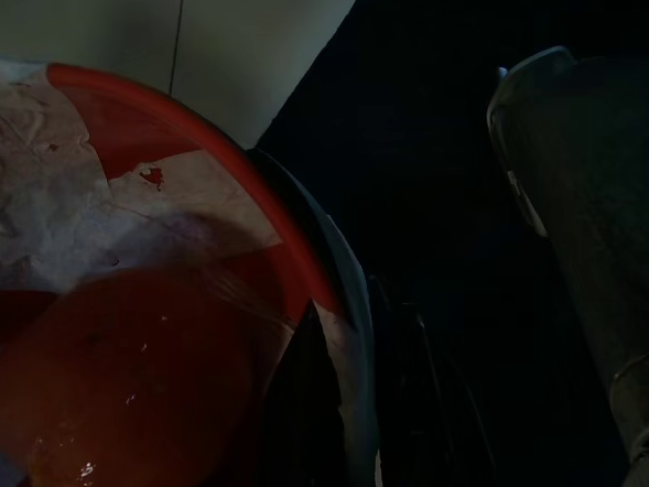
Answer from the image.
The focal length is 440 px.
Estimate the camera's range to point (175, 421). Roughly is fine.
approx. 102 millimetres
For this image, determine the depth of point (118, 339). Roughly is fine.
approx. 105 millimetres
Which is the more distant of point (54, 396) and point (161, 20)?
point (161, 20)
Checking: how far is point (87, 401) from point (54, 396)? Roughly is fine.
approx. 8 millimetres
What is the distance between the camera and point (108, 453)? Roughly is fine.
approx. 97 millimetres
